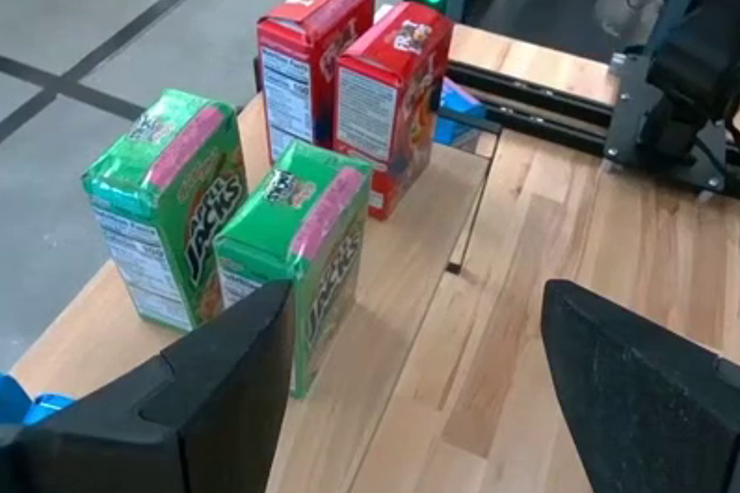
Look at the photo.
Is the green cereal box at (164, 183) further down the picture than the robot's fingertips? No.
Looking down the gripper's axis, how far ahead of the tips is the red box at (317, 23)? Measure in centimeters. Around 27.0 centimeters.
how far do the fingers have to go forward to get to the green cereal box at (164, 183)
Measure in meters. Around 0.157 meters.
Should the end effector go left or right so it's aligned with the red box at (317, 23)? Left.
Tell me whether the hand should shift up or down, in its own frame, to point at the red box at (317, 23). Up.
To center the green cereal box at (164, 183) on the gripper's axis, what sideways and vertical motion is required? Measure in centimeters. 10.3 centimeters left; 2.7 centimeters down.
